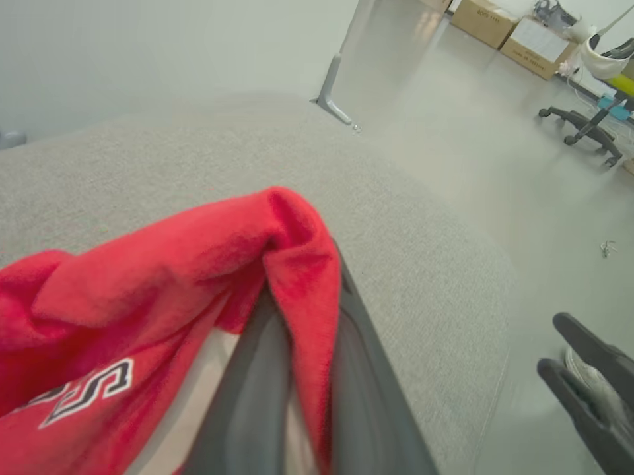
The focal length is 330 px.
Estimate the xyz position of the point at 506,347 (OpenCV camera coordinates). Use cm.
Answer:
(20.9, 12.1, 36.7)

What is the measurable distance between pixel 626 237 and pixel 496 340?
5.722 ft

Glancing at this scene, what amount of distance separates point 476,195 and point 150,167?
4.375 ft

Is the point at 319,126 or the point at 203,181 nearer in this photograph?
the point at 203,181

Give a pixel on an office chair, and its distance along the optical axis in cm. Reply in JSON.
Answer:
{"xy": [622, 86], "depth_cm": 189.6}

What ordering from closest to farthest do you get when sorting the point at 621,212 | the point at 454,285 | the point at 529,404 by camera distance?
the point at 454,285 → the point at 529,404 → the point at 621,212

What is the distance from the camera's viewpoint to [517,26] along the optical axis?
2.849 m

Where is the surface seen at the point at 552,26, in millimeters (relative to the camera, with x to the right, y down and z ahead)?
(2118, -1905, 2849)

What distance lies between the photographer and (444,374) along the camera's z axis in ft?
0.987

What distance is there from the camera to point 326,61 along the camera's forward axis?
1.069 metres

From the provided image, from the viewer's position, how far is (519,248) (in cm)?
121.3

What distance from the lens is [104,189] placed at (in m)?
0.275

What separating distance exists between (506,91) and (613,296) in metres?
1.737

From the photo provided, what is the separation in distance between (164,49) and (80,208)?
0.530 meters

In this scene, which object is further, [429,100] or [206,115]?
[429,100]

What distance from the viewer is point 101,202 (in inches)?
10.42

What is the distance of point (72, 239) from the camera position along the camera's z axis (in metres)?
0.234

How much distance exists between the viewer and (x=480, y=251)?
0.445m

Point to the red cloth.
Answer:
[140, 310]
